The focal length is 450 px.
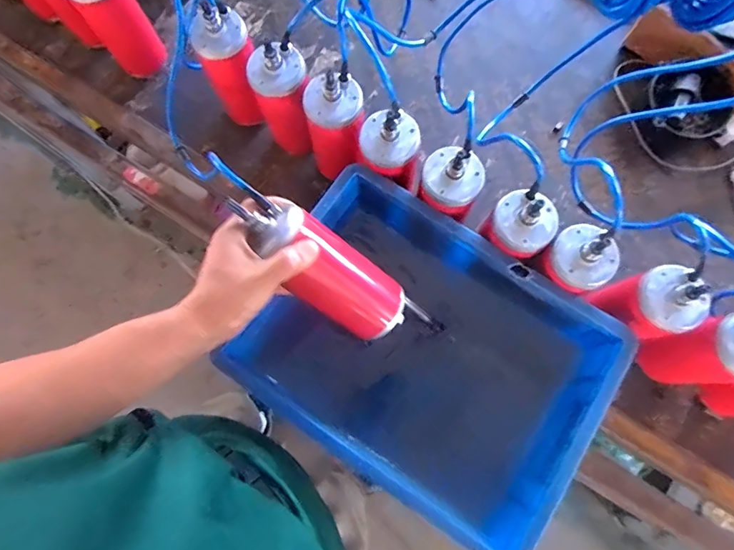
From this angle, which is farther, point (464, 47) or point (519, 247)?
point (464, 47)

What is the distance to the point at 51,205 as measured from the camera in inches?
56.09

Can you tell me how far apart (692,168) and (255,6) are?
2.539 ft

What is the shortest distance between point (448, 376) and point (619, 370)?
20.1 centimetres

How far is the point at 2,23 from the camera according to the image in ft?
2.703

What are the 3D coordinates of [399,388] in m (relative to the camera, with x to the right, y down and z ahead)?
(0.044, 0.151, 0.602)

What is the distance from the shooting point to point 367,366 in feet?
1.971

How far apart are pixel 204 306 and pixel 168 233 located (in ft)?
3.974

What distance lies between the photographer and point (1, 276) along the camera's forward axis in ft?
4.609

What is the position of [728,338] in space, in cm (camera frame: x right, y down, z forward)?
(39.2, 6.9, 48.1)

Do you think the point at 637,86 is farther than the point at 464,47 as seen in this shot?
No

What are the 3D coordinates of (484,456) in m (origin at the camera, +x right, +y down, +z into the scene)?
(0.150, 0.230, 0.575)

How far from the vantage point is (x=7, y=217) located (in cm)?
139.6

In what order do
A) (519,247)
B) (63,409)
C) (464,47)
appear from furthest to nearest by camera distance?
(464,47), (519,247), (63,409)

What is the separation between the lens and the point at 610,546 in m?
1.179

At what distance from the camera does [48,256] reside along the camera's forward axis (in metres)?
1.441

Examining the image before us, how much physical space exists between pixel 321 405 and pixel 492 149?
0.474 m

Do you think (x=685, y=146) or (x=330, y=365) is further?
(x=685, y=146)

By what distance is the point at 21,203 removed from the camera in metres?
1.406

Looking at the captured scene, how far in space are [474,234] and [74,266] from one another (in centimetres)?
141.1

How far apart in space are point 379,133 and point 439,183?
0.094 meters

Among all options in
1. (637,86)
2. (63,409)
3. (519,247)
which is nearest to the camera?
(63,409)

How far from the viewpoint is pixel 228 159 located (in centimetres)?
74.3
